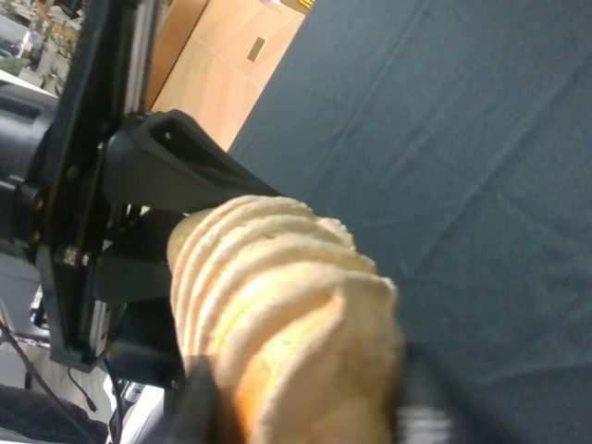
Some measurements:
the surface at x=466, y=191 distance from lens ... 40.8 cm
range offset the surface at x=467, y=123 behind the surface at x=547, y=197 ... 7.6 cm
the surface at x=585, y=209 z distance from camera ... 33.5 cm
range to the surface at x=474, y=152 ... 41.7 cm
